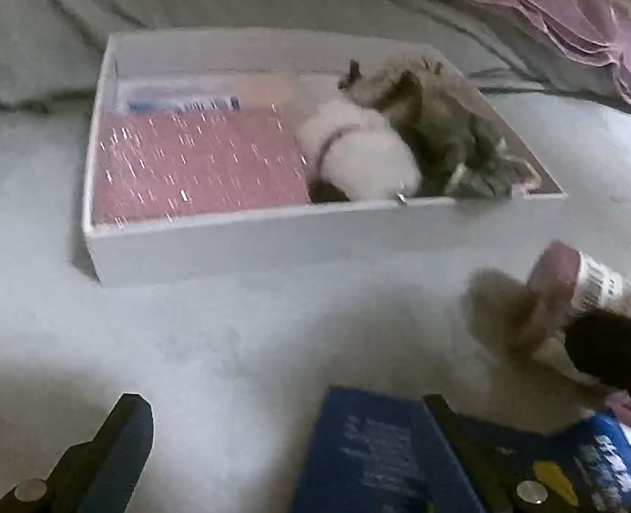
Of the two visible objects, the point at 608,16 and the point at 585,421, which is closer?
the point at 585,421

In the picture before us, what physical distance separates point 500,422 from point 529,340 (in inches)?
1.51

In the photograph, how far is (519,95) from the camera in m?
0.448

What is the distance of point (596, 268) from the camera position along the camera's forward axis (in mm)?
171

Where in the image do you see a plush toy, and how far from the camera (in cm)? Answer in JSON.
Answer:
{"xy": [360, 151], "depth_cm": 20.6}

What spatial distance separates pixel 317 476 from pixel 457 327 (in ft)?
0.323

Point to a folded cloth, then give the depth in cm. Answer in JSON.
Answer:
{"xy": [198, 165], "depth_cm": 19.9}

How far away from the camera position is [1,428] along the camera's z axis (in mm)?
133

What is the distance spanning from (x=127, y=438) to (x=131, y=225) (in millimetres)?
103

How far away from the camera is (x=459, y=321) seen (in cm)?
20.4

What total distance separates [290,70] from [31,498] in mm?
340

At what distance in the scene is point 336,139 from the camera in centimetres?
21.5

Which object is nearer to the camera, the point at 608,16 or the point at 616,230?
the point at 616,230

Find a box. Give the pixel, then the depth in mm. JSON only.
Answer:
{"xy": [320, 239], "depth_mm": 206}

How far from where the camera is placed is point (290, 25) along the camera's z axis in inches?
12.47

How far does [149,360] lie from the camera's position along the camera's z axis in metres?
0.167

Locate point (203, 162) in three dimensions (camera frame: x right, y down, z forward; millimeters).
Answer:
(-52, -44, 201)

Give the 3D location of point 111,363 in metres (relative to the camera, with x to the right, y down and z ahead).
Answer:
(-0.082, 0.043, 0.164)

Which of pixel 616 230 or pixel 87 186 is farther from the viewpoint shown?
pixel 616 230

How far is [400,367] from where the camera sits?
18.2 cm
